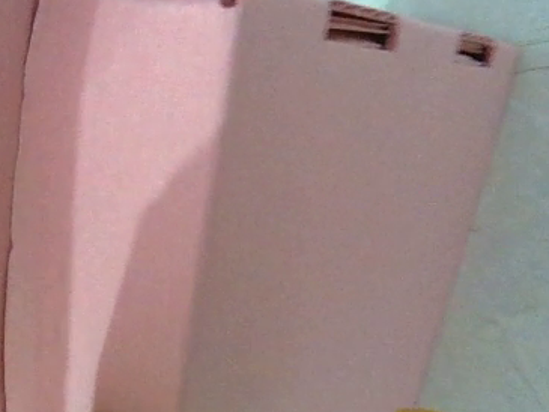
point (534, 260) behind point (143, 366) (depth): 0.058m.
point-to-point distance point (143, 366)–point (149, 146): 0.033m.
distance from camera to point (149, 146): 0.081m.
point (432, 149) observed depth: 0.122m.
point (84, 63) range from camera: 0.089m.
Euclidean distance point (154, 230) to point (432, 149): 0.064m.
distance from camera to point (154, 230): 0.082m.
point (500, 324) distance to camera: 0.153m.
